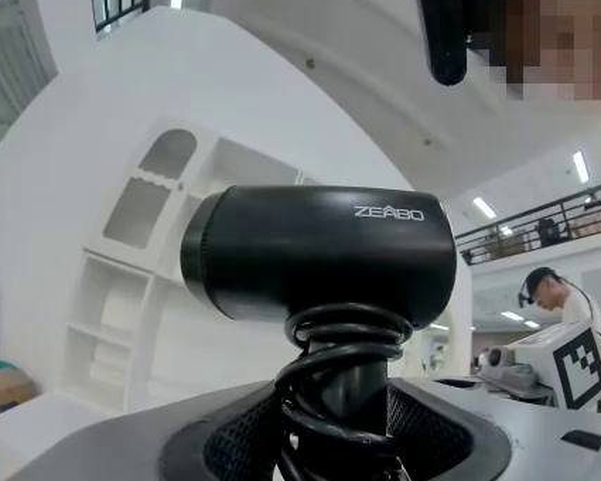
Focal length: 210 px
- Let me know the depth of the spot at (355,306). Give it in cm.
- 9.1 centimetres
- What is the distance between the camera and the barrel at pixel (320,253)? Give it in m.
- 0.096 metres
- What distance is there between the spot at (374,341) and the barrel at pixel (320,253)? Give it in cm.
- 4.8 centimetres
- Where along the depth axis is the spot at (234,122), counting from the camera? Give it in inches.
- 52.8 inches
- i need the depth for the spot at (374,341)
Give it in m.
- 0.087 metres
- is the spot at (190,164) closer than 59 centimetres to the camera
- No
